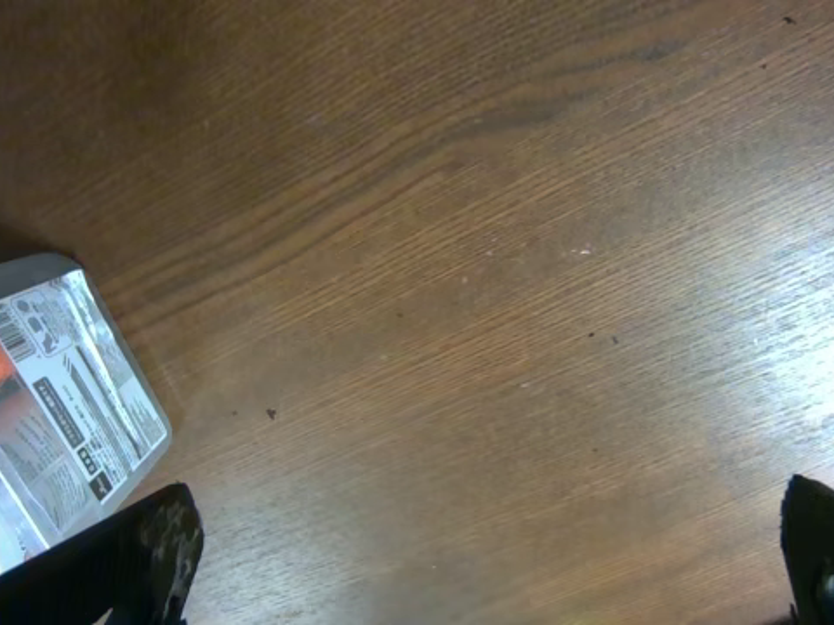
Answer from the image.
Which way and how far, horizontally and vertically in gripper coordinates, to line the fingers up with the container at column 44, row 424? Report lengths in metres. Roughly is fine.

Left 0.16 metres, down 0.05 metres

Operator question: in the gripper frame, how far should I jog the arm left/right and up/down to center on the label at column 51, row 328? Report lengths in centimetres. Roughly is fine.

Left 17 centimetres, down 3 centimetres

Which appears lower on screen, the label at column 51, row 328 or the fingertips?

The fingertips

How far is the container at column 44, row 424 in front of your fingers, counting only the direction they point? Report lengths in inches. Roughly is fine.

4 inches

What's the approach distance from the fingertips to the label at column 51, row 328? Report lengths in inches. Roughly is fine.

5 inches

